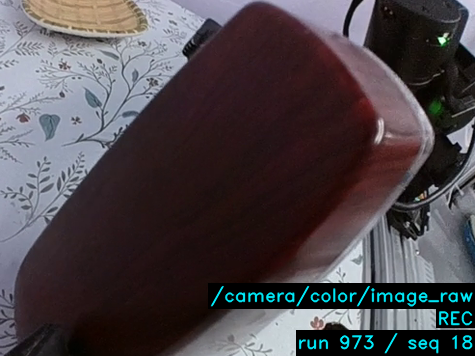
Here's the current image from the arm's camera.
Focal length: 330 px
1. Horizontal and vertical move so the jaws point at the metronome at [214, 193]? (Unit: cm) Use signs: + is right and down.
(0.5, -5.4)
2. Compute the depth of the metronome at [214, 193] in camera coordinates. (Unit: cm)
7.1
